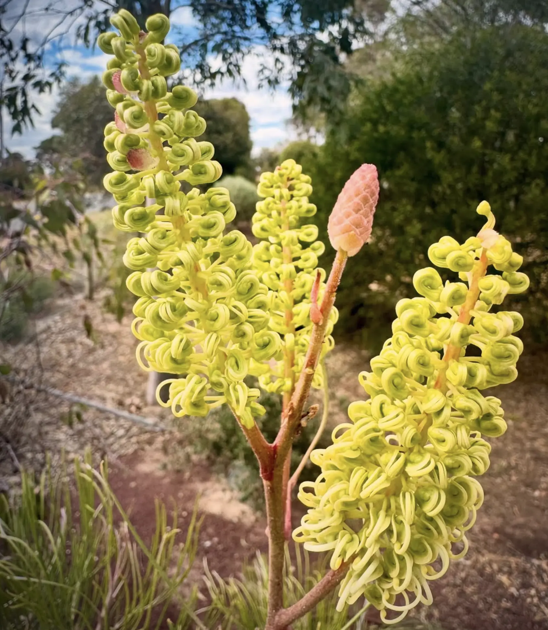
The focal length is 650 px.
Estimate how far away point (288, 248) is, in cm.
26.6
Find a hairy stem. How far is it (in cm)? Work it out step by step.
Location: (310, 361)
Edge pixels: (280, 459), (344, 251)
Span in pixels = sqrt((344 - 280)**2 + (459 - 251)**2) = 218 px
True span ~ 7.6 cm
Distance from the camera = focal length * true span / span in pixels = 650 * 7.6 / 218 = 22.7 cm
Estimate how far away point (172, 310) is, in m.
0.215
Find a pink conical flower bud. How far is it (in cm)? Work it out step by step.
Location: (354, 211)
Edge pixels: (342, 249), (369, 163)
Span in pixels = sqrt((369 - 342)**2 + (249 - 163)**2) = 90 px
True span ~ 2.9 cm
Distance from the camera = focal length * true span / span in pixels = 650 * 2.9 / 90 = 20.9 cm
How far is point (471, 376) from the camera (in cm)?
20.8
